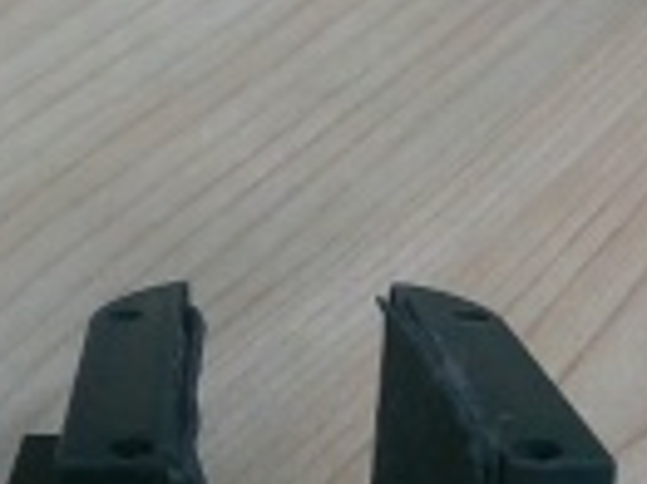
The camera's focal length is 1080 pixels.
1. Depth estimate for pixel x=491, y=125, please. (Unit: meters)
That's 0.178 m.
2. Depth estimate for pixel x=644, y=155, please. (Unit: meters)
That's 0.181 m.
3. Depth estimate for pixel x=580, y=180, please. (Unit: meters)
That's 0.176 m.
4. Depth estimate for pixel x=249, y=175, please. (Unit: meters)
That's 0.164 m.
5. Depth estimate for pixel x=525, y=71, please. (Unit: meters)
That's 0.187 m.
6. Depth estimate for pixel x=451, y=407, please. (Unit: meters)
That's 0.083 m.
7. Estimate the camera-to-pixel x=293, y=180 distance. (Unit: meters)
0.165 m from the camera.
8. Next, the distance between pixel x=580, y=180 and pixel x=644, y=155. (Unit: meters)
0.013 m or so.
